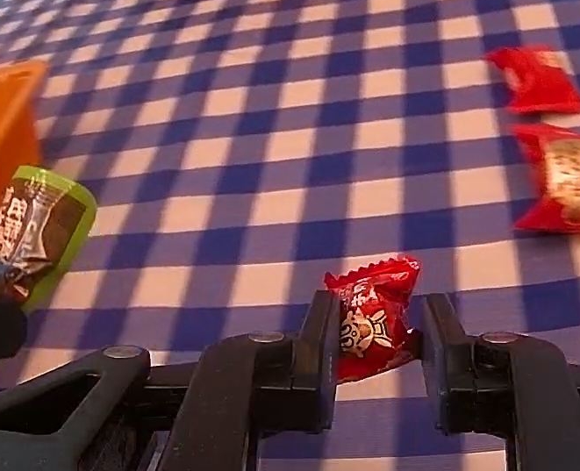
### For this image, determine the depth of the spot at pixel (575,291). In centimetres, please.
28.1

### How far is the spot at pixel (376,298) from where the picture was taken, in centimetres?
13.8

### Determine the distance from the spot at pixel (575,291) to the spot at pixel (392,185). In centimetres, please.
12.4

